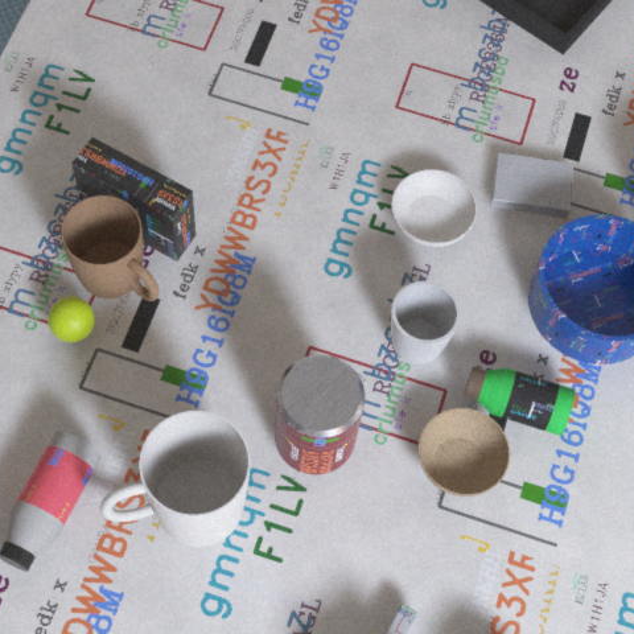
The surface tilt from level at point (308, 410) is 0°.
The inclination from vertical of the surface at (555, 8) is 90°.
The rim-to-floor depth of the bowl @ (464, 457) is 3 centimeters.
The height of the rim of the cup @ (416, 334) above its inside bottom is 6 centimeters.
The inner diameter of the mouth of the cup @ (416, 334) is 6 centimeters.
